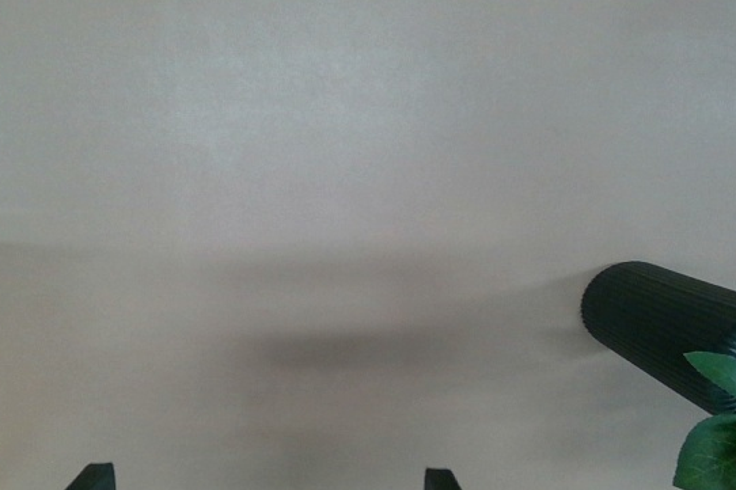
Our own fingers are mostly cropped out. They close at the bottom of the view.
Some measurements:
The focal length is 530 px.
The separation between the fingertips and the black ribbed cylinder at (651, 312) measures 415 millimetres.
